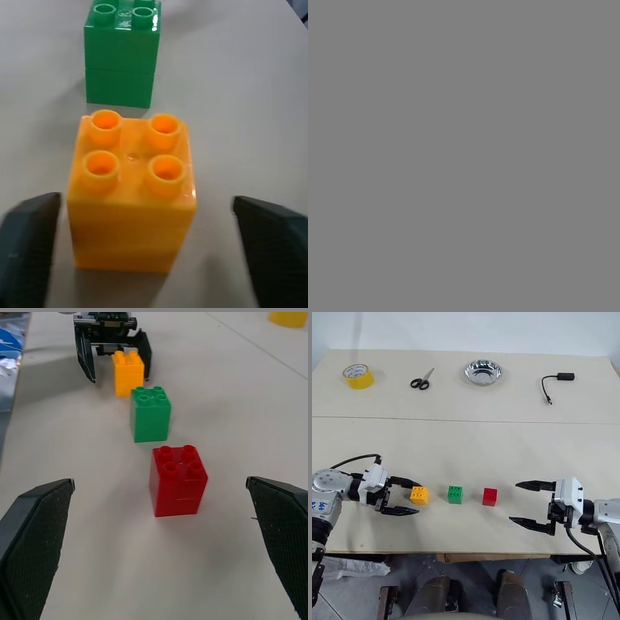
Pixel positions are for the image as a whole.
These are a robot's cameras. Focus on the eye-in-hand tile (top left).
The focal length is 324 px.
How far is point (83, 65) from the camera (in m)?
0.177
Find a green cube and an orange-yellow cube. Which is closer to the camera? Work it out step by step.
Green cube: pixel (121, 58), depth: about 14.0 cm
Orange-yellow cube: pixel (132, 193), depth: about 7.9 cm
Depths: 7.9 < 14.0
Closer to the camera: orange-yellow cube
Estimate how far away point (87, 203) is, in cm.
7.8
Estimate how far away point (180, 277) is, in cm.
10.0
